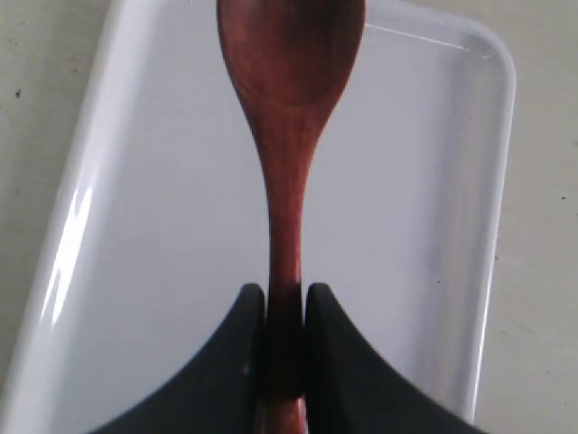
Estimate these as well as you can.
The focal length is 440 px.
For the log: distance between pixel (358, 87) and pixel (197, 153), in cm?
8.7 cm
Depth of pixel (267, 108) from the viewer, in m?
0.108 m
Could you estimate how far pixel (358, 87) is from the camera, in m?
0.224 m
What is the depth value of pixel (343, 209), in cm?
21.6 cm
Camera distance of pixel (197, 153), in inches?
8.3 in
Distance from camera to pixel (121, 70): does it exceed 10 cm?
yes
